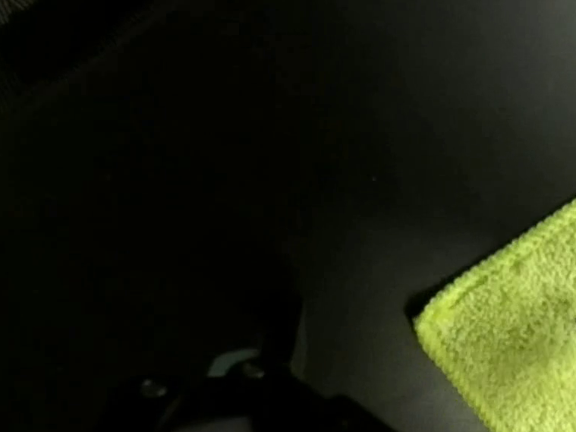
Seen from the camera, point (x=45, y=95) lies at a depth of 15 cm.
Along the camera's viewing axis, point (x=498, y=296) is 16 cm out.
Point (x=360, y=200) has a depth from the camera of 16 cm.
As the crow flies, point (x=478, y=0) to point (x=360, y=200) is 6 cm.
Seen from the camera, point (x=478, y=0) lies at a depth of 14 cm.
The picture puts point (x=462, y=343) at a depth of 16 cm.
